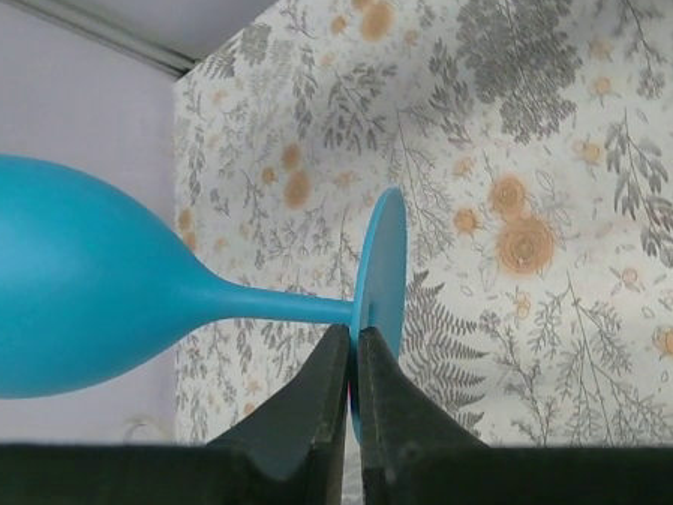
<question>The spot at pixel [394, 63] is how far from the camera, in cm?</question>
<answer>53.8</answer>
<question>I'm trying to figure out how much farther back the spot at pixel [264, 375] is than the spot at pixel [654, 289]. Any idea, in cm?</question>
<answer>24.6</answer>
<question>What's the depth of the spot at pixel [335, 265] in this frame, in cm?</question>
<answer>54.9</answer>
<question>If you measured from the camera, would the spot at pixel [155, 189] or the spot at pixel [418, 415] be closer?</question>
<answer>spot at pixel [418, 415]</answer>
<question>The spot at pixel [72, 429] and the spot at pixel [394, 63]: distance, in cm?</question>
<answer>50.2</answer>
